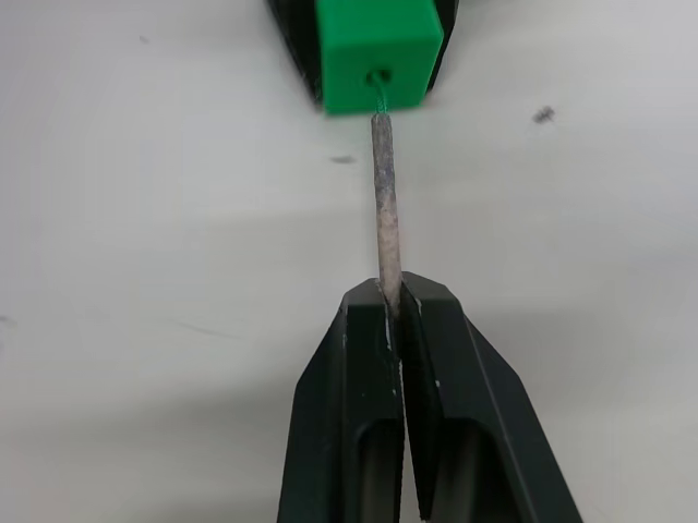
(1) How far is pixel (358, 288) from pixel (442, 385)? Give it in centimetres. Round it.
Solution: Best guess: 3 centimeters.
(2) How far off is pixel (447, 338) from whoever took this picture? Give it in centimetres. Round it.
Solution: Depth: 7 centimeters.
(3) i need the depth for pixel (390, 196)
Give it in centimetres. Round it.
Solution: 10 centimeters.
